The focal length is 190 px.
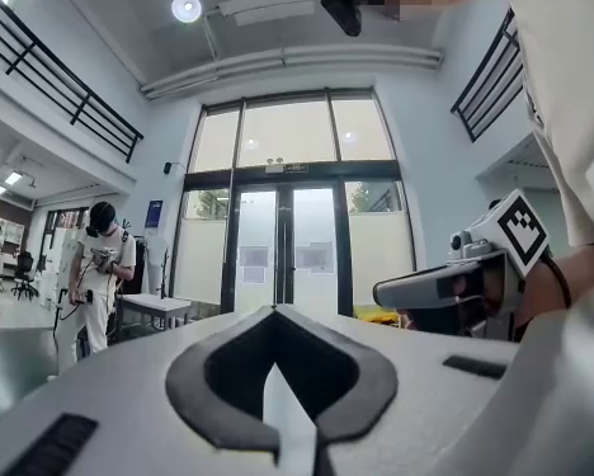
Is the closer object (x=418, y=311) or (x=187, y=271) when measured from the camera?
(x=418, y=311)

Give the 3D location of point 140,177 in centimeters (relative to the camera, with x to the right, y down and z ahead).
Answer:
(-278.1, -103.8, 262.6)

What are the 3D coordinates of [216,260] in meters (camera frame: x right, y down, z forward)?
(-1.177, 0.358, 2.676)

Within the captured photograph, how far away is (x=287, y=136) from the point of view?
298.0 cm

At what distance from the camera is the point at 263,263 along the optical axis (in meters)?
2.613

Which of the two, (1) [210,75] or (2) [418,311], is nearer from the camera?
(2) [418,311]

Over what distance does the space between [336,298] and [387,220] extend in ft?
4.252

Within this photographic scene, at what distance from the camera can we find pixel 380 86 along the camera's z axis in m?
2.783

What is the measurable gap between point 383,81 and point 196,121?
3693mm

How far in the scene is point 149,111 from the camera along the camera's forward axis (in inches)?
114.90

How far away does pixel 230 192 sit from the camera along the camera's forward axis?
271.0 centimetres

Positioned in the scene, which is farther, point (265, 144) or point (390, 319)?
point (265, 144)

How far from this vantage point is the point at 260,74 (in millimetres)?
2825

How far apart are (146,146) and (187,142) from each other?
0.938 metres

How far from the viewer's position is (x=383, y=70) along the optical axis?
109.40 inches

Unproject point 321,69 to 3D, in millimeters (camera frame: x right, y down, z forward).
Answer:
(566, -3103, 2791)

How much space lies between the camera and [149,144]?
9.057 ft

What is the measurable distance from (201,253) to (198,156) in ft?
5.981

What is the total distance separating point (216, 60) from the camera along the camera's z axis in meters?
2.539

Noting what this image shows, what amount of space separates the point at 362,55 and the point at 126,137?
4735 mm

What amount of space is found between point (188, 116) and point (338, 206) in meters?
3.226
